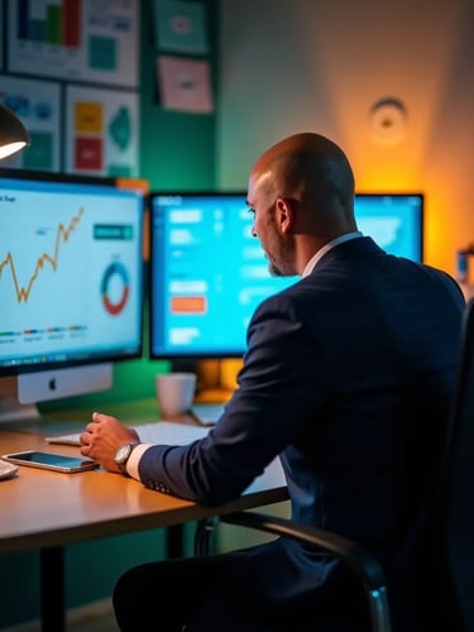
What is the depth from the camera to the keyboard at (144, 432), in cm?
219.3
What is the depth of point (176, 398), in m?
2.498
